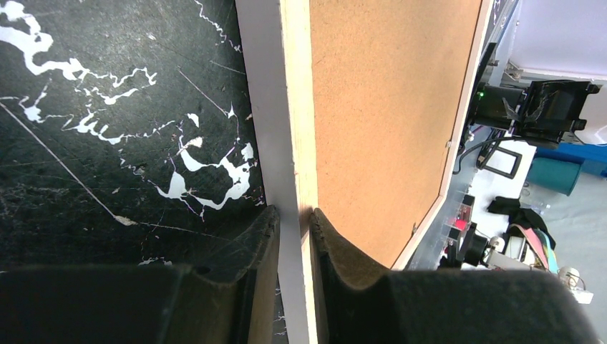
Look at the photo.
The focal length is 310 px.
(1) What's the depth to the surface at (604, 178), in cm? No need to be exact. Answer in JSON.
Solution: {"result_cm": 214}
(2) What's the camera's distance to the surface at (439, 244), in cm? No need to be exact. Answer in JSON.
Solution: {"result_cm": 74}
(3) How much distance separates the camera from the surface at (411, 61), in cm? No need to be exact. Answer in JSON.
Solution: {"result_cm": 22}
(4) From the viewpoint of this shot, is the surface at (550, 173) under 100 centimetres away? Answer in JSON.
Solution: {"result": false}
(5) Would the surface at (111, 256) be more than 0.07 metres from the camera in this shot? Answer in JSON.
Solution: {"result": true}
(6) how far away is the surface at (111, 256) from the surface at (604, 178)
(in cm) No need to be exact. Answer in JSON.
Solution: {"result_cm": 301}
